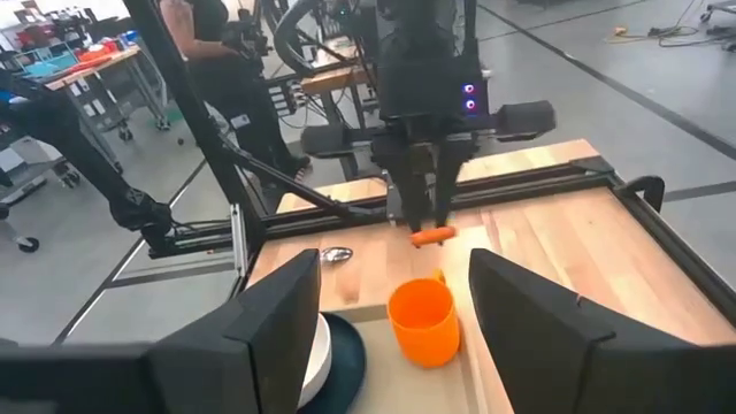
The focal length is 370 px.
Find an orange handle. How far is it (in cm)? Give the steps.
Location: (438, 235)
Edge pixels: (412, 240), (456, 231)
Size in pixels = √((456 − 412)² + (240 − 231)²) = 45 px
Real size ≈ 3.6 cm
Distance from the camera = focal length × real size / size in pixels = 370 × 3.6 / 45 = 29.6 cm
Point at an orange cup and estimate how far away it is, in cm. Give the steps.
Location: (422, 314)
Edge pixels: (411, 281), (441, 365)
Size in pixels = √((441 − 411)² + (365 − 281)²) = 89 px
Real size ≈ 11.4 cm
Distance from the camera = focal length × real size / size in pixels = 370 × 11.4 / 89 = 47.4 cm
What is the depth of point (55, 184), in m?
3.95
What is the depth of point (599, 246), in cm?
59.4
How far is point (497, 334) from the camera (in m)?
0.09
